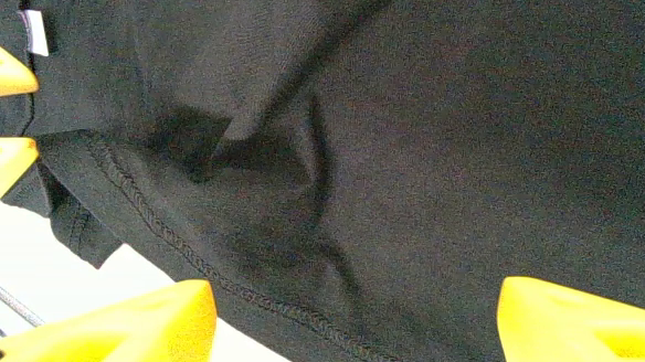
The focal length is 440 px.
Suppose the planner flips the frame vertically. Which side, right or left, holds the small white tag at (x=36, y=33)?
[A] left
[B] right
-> A
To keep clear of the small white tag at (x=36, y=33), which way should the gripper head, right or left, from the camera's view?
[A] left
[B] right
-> B
